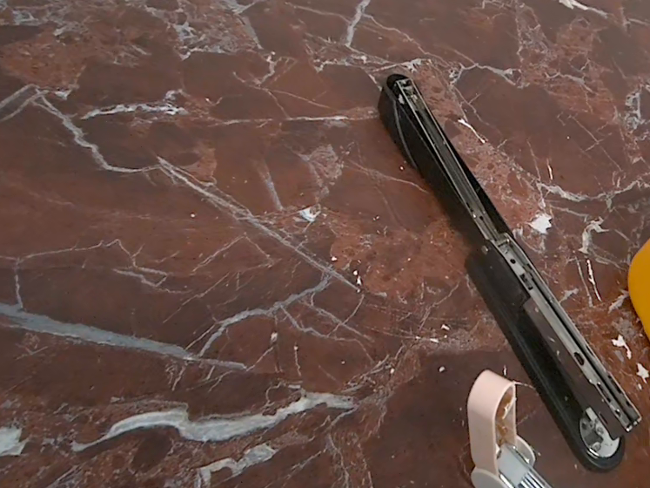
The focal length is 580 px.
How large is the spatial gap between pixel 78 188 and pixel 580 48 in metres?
0.447

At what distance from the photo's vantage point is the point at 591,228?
16.89 inches

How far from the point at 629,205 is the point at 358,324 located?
25.9 centimetres

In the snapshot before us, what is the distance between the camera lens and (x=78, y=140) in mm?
389

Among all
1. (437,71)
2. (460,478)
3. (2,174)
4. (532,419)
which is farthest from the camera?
(437,71)

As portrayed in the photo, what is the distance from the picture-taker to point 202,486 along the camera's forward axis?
311 millimetres

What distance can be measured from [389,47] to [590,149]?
0.192m

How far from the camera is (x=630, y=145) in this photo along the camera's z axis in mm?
488

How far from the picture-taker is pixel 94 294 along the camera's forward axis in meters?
0.348

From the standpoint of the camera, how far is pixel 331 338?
35.4 cm

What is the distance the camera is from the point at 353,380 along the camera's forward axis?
34.5 centimetres

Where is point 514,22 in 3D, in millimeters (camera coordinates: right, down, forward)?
(184, -204, 538)

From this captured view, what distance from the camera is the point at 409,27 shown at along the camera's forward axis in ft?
1.637

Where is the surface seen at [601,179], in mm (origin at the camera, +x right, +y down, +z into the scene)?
(235, -50, 458)

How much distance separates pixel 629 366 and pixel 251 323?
251 millimetres

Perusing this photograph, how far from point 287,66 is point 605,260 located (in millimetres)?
276

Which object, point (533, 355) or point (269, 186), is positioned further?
point (269, 186)

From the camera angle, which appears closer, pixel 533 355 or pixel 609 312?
pixel 533 355

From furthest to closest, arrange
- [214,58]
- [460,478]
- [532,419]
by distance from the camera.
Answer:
[214,58] → [532,419] → [460,478]

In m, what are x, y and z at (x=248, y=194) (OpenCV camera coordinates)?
(-0.042, -0.030, 0.391)

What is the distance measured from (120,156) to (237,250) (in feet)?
0.283

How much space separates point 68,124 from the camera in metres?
0.394

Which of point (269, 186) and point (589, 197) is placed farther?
point (589, 197)
